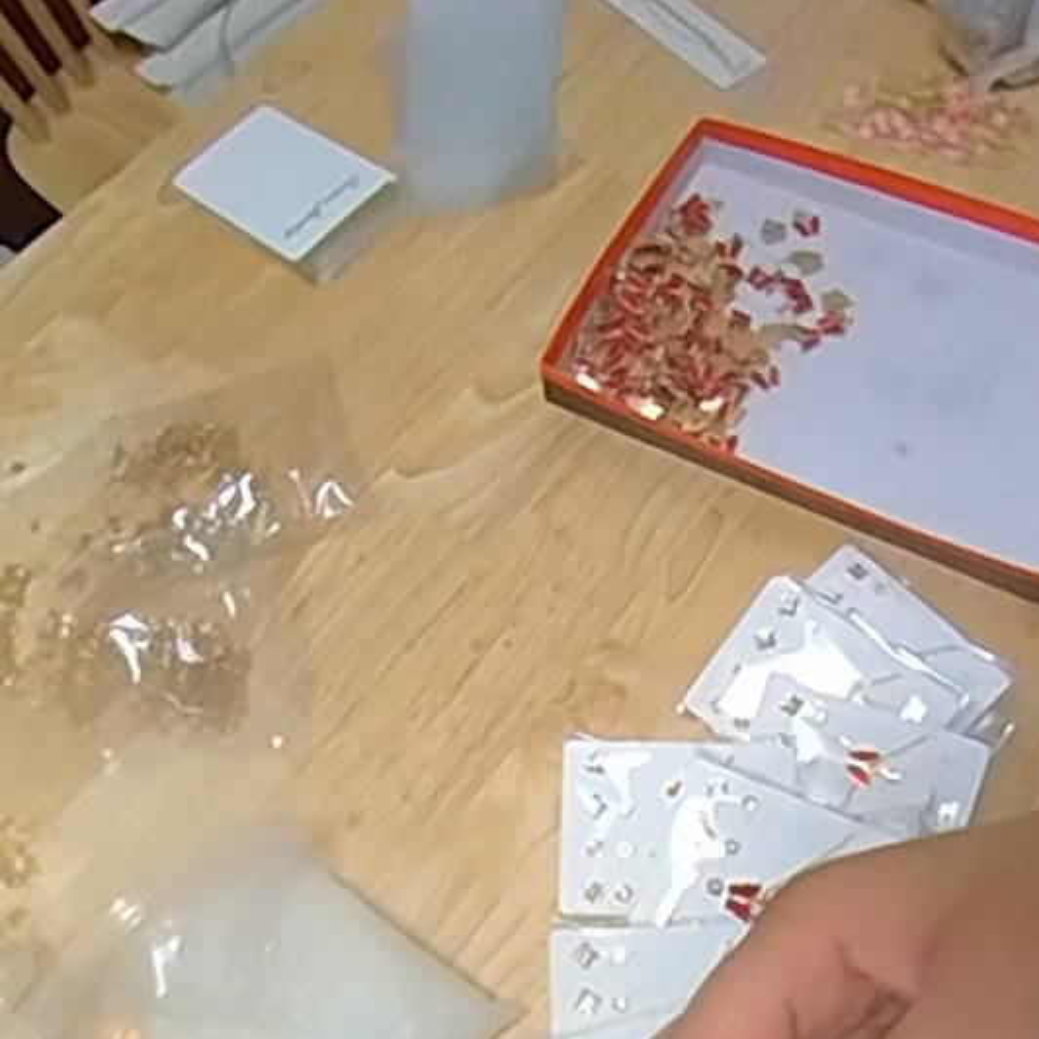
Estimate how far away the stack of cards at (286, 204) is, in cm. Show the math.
Edges: (212, 143), (370, 242)
Physical span ~ 11.3 cm
Apparent span = sqrt((370 - 212)**2 + (242 - 143)**2) = 186 px
Focal length ~ 1320 px
Distance from the camera = focal length * physical span / apparent span = 1320 * 11.3 / 186 = 80.2 cm
